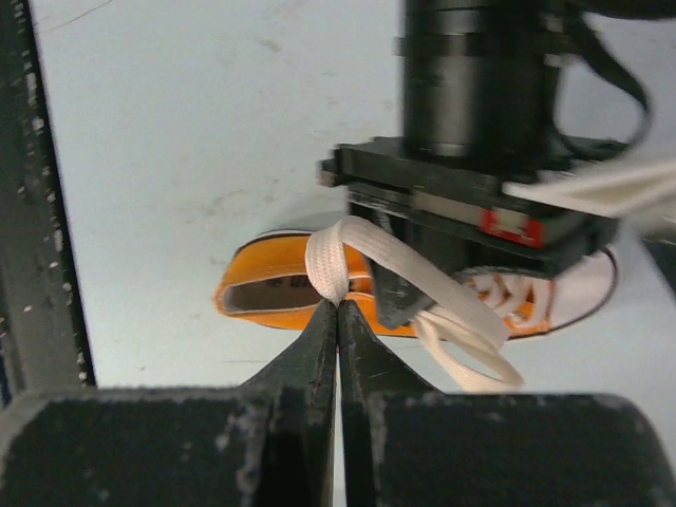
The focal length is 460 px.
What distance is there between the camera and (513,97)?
0.146 meters

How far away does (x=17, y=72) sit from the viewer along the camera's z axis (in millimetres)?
298

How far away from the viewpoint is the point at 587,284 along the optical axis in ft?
0.918

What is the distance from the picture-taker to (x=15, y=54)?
295 millimetres

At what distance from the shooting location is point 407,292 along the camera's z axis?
0.215 m

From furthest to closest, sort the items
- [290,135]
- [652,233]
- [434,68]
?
[290,135]
[434,68]
[652,233]

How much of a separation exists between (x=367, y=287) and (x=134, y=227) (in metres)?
0.173

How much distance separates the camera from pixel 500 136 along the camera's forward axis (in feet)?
0.491

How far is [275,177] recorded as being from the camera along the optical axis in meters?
0.311

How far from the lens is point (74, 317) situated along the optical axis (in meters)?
0.326

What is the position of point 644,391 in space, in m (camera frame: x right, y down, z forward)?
(0.230, 0.104, 0.337)

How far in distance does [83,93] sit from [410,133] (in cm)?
24.7

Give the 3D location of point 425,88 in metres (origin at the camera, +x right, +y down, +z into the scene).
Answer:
(0.030, -0.056, 0.154)

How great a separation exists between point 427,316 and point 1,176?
0.299 meters

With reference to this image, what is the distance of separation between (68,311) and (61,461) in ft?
1.124

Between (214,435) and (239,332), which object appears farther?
(239,332)

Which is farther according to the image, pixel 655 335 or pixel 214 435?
pixel 655 335
